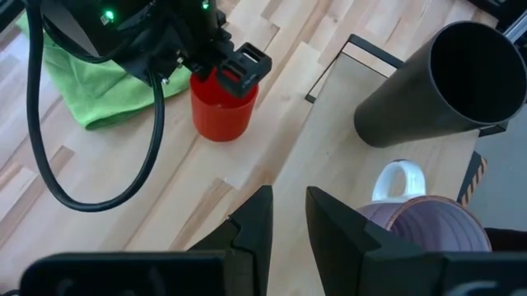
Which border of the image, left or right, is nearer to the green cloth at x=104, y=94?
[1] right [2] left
2
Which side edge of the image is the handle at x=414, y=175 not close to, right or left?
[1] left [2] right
1
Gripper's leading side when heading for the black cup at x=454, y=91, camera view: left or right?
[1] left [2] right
2
